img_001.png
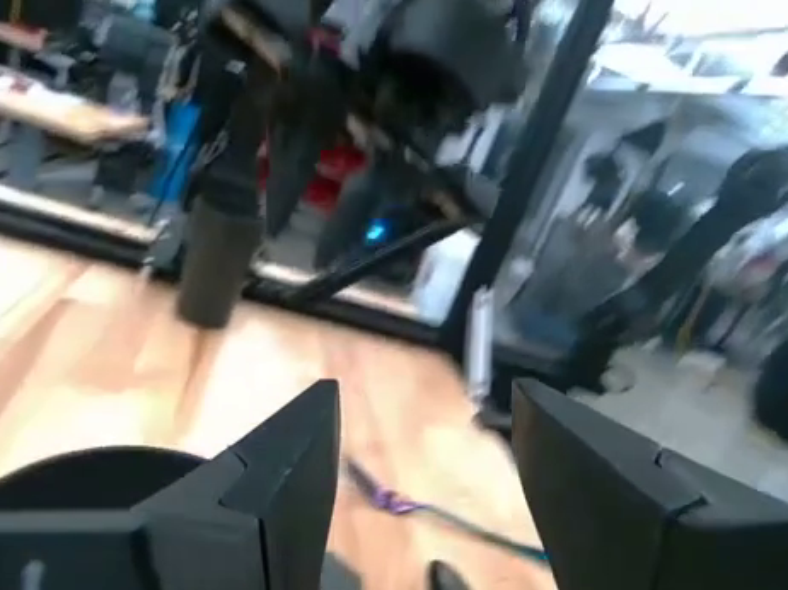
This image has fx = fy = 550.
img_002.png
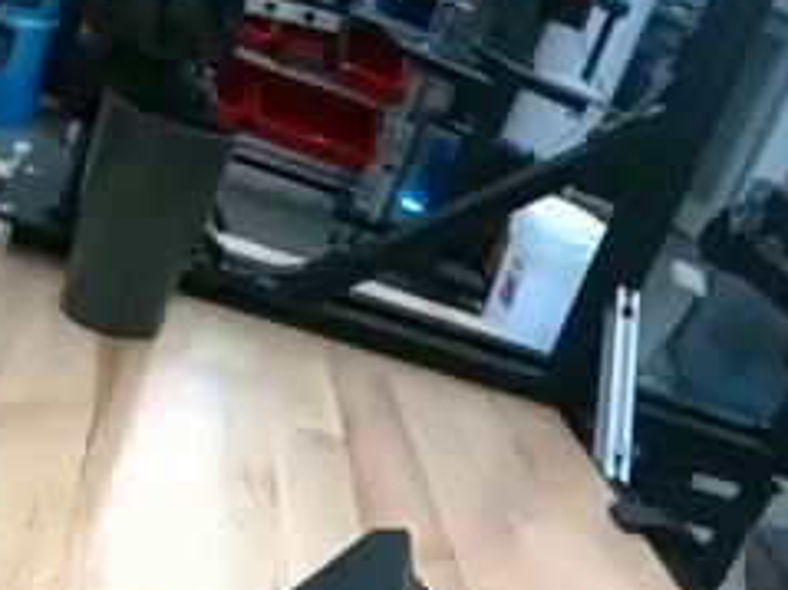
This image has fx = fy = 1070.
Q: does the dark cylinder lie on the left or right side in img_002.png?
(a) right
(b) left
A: b
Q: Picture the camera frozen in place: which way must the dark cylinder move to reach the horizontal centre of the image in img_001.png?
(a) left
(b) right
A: b
